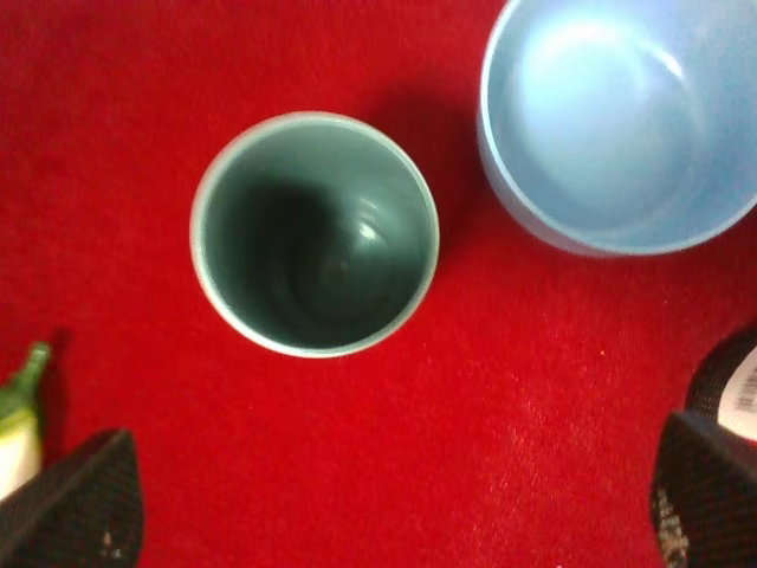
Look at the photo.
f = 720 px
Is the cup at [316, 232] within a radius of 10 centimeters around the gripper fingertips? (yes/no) no
